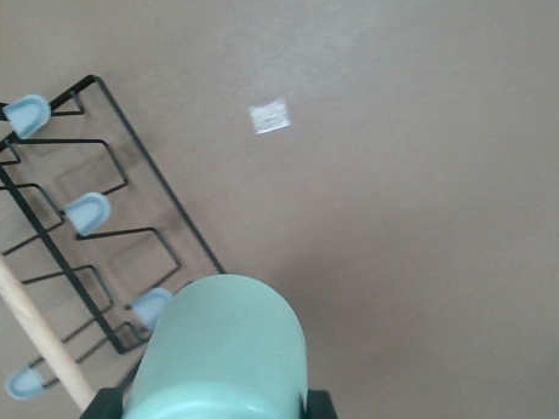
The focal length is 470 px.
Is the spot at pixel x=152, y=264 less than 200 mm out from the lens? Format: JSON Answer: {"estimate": false}
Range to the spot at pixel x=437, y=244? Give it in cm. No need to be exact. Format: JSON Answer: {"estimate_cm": 41}
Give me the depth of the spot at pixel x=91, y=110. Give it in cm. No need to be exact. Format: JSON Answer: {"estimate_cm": 41}
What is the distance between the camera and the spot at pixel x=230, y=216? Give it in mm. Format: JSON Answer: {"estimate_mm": 418}
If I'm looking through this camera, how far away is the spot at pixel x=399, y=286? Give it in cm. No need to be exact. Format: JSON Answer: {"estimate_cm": 42}
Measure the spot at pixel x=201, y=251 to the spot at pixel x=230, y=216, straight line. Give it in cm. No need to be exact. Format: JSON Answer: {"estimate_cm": 4}
